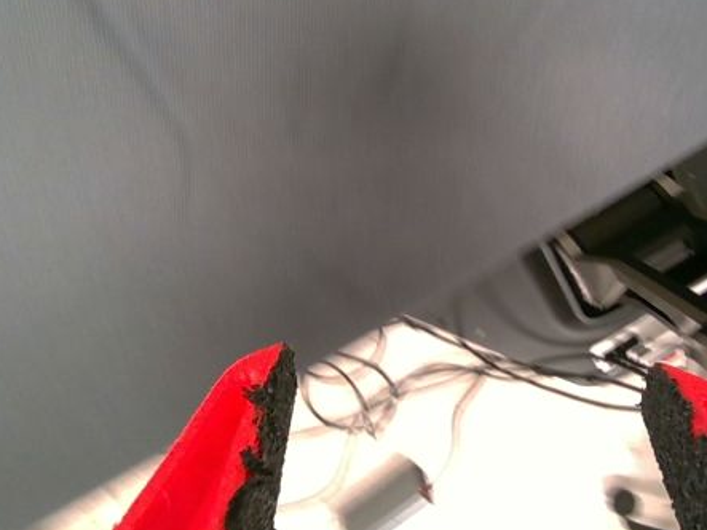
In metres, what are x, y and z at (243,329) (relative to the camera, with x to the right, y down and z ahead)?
(-0.029, 0.017, 0.169)

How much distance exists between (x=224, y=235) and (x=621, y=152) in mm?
104

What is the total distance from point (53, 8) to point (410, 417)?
3.979ft

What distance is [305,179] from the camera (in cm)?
15.2

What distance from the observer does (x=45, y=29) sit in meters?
0.131

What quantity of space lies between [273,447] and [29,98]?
0.322ft

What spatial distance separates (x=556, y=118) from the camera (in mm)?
150

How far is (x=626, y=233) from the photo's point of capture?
2.450 ft

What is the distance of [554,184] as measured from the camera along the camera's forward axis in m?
0.158

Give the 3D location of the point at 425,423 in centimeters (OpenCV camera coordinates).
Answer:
(15.0, 32.5, 128.7)

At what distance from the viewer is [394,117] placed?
146 millimetres

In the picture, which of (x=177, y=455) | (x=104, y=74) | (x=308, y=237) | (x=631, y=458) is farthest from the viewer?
(x=631, y=458)

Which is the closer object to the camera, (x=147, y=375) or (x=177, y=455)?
(x=177, y=455)

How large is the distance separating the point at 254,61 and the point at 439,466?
1317mm

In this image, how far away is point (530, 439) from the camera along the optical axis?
1.336 meters

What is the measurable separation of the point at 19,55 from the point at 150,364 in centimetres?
8.1

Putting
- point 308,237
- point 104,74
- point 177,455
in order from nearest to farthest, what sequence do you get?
1. point 177,455
2. point 104,74
3. point 308,237

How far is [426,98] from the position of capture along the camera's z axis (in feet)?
0.475

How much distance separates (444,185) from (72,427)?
0.119 metres

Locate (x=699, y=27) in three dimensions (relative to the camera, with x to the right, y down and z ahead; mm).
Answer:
(86, -59, 142)

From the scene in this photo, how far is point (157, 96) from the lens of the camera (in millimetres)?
139

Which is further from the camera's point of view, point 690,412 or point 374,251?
point 374,251

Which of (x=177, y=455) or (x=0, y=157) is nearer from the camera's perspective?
(x=177, y=455)
